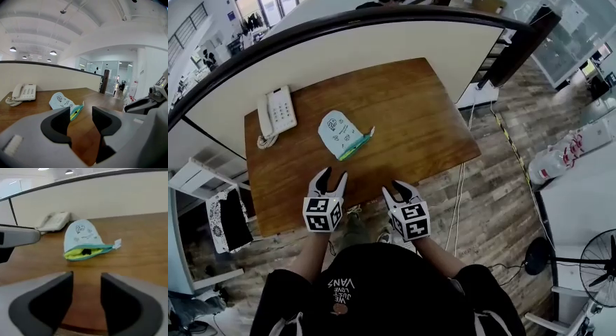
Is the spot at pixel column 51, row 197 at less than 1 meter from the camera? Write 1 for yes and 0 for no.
1
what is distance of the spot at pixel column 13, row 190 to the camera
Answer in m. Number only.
3.939
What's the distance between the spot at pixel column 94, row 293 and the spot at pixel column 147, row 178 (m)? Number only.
0.642
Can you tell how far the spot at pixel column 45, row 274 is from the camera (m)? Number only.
0.310
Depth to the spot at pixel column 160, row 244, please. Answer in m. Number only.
0.306
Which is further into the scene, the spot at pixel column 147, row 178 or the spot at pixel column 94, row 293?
spot at pixel column 147, row 178
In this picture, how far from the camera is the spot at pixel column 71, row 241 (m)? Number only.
0.386
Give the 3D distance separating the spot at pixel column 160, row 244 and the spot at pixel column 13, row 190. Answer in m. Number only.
5.793
